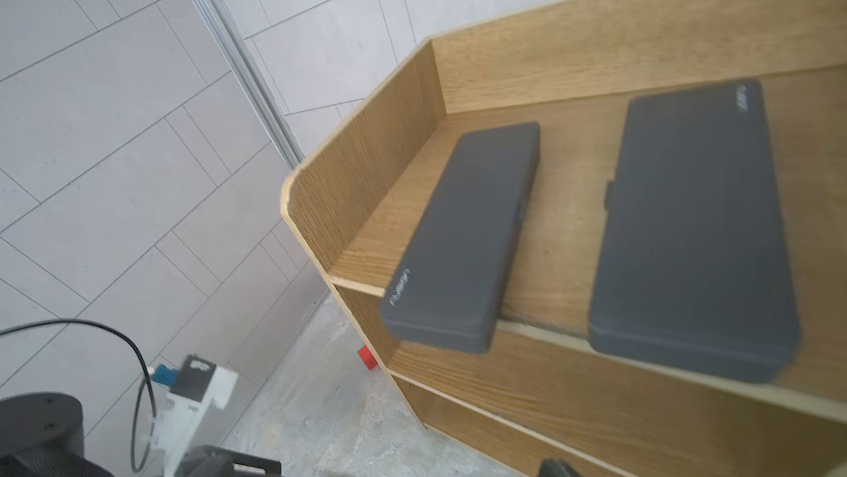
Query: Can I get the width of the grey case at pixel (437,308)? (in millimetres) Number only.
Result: 70
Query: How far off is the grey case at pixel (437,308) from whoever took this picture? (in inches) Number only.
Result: 7.9
